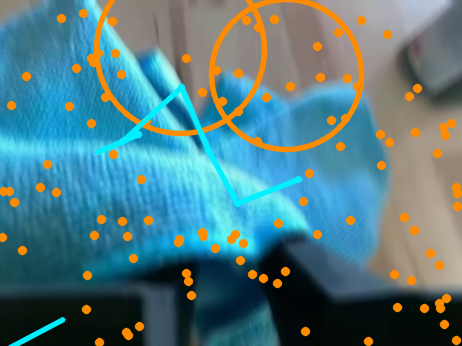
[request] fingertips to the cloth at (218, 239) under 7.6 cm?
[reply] Yes
